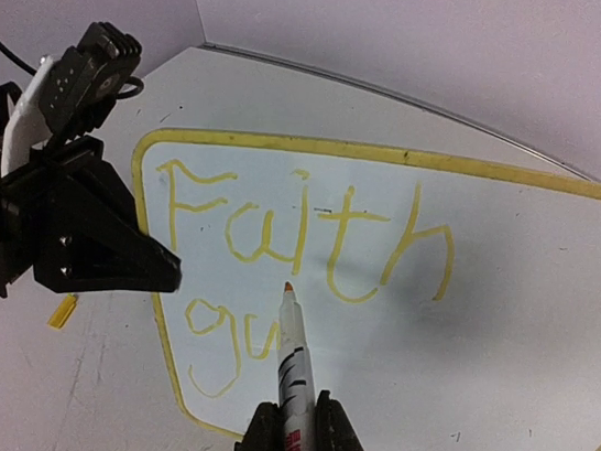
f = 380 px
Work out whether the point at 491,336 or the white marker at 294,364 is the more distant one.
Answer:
the point at 491,336
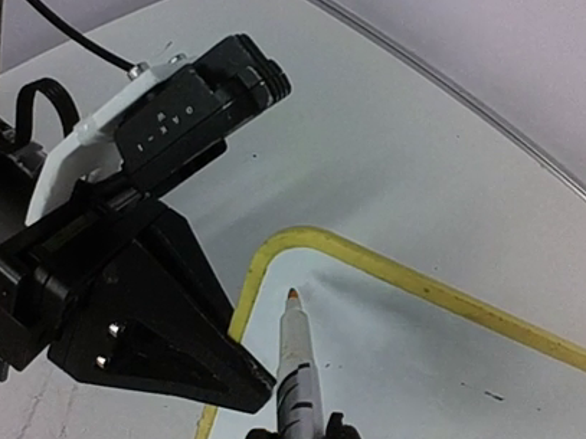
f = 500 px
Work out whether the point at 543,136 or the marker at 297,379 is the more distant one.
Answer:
the point at 543,136
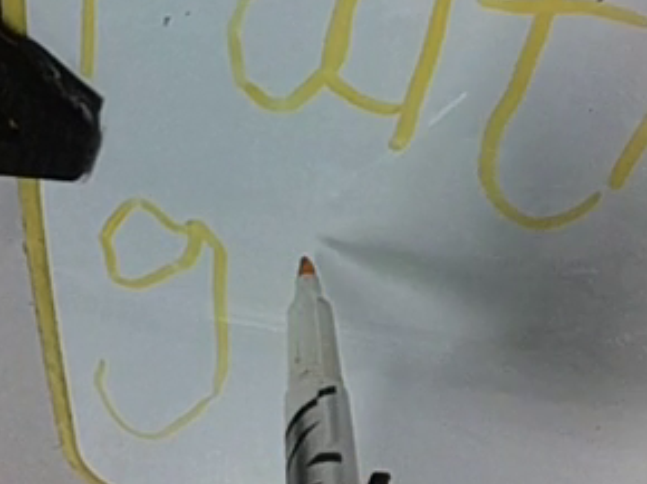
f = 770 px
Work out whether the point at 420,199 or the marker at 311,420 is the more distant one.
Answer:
the point at 420,199
